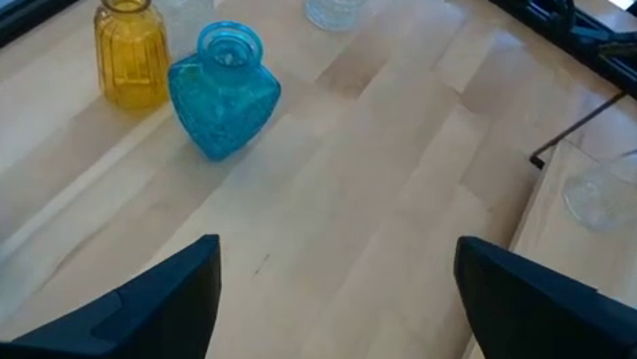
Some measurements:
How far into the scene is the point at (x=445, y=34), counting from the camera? 57.5 cm
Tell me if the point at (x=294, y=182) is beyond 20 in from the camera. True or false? false
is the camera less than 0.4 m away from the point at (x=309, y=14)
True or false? false
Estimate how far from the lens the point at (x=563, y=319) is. 7.1 cm
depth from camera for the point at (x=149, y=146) 39.3 cm
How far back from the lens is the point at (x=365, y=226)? 42.2 cm
